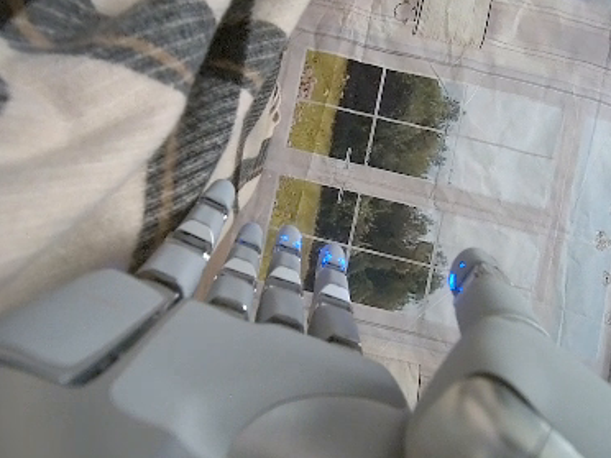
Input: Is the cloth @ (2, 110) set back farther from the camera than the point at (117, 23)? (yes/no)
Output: no
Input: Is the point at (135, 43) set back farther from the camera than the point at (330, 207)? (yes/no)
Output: no
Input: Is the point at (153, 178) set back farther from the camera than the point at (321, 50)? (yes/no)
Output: no
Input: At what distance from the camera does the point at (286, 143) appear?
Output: 0.570m
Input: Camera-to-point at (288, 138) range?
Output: 0.571m
